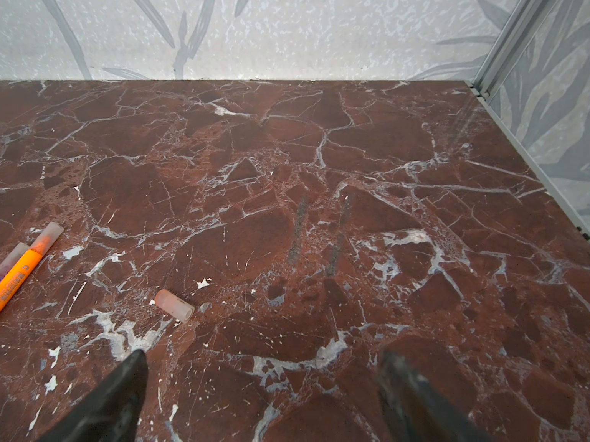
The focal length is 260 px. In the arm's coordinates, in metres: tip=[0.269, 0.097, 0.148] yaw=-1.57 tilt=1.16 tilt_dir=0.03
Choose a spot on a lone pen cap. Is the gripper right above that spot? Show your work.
Lone pen cap: at (174, 305)
Where the gripper would land: (269, 405)
Error right in the image ~ -0.086 m
Error up in the image ~ 0.072 m
Image right, in the arm's axes = (cos(yaw), sin(yaw)) = (cos(-1.57), sin(-1.57)) = (0.001, -1.000)
Image up, in the arm's axes = (-sin(yaw), cos(yaw)) = (1.000, 0.001)
Move = error right * image right + error up * image up = -0.086 * (0.001, -1.000) + 0.072 * (1.000, 0.001) = (0.072, 0.086) m
New position = tip + move = (0.269, 0.097) + (0.072, 0.086) = (0.341, 0.183) m
Distance to move = sqrt(0.072**2 + 0.086**2) = 0.112 m
Lined up (within 0.02 m)? 0.112 >= 0.02, so no
